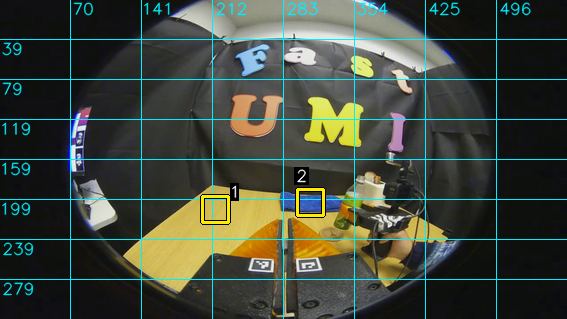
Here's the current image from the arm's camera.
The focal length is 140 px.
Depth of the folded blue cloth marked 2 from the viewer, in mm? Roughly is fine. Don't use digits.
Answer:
six hundred thirty-seven millimetres
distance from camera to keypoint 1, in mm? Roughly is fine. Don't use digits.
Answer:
five hundred one millimetres
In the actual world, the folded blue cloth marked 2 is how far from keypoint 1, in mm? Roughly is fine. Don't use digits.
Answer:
four hundred twenty-three millimetres
